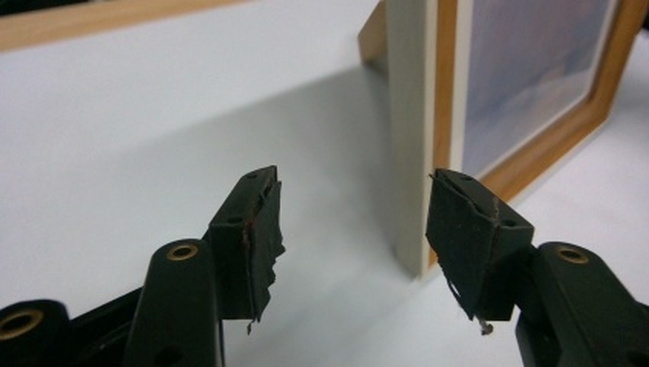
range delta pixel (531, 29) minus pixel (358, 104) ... -99 mm
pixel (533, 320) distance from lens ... 69 mm
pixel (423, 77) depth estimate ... 134 mm
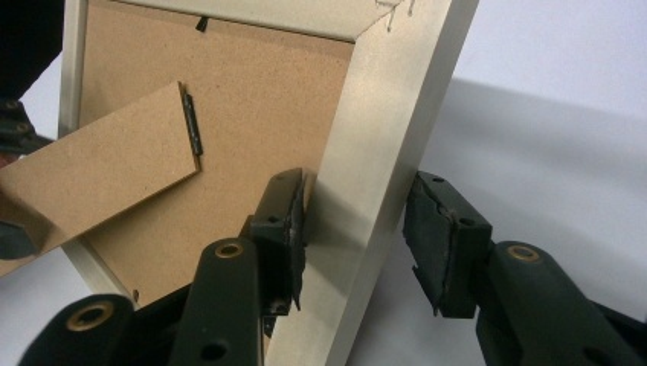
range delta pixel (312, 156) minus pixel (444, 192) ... 27 mm
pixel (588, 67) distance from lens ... 167 mm
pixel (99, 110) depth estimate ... 233 mm
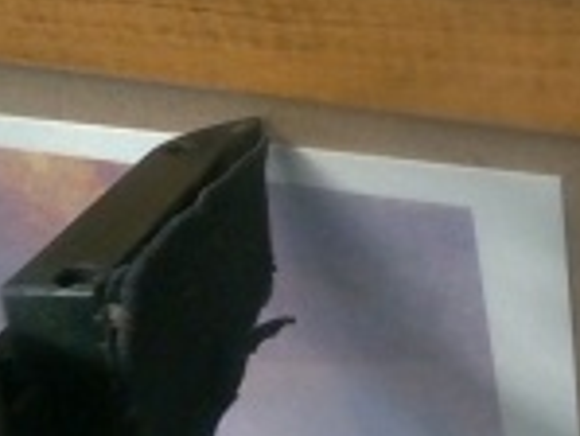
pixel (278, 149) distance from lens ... 91 mm
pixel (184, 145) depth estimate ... 88 mm
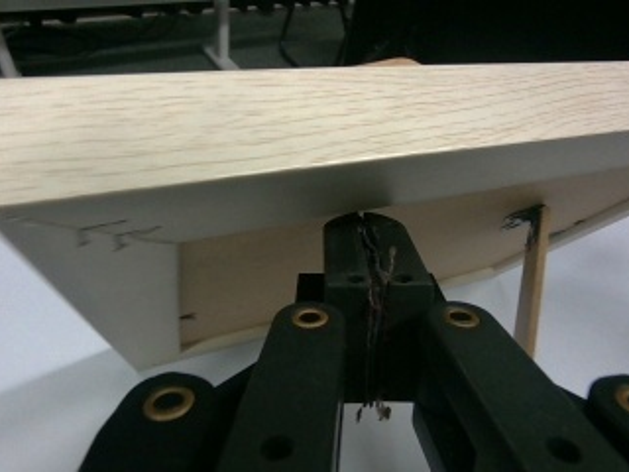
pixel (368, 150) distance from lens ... 75 mm
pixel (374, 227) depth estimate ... 96 mm
